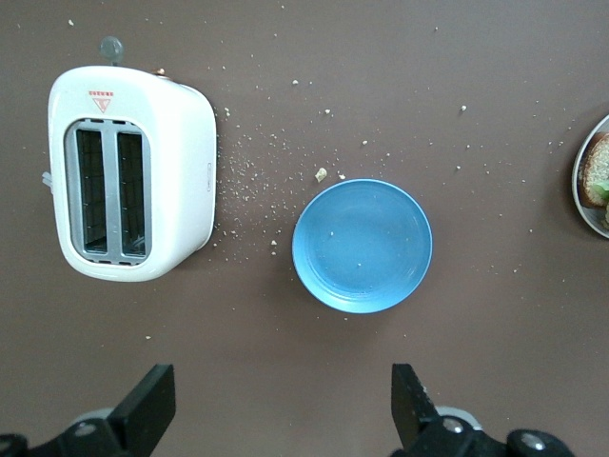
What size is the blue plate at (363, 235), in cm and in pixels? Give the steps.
Real span ~ 19.7 cm
Edges: (292, 246), (431, 246)
Span in the image = 431 - 292 = 139 px
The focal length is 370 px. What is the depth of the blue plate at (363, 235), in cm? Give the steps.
Depth = focal length * real span / span in the image = 370 * 19.7 / 139 = 52.4 cm
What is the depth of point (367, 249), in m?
0.542
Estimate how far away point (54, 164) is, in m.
0.368
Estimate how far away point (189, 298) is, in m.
0.573
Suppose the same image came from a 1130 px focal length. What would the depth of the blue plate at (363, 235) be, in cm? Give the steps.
Depth = focal length * real span / span in the image = 1130 * 19.7 / 139 = 160.2 cm
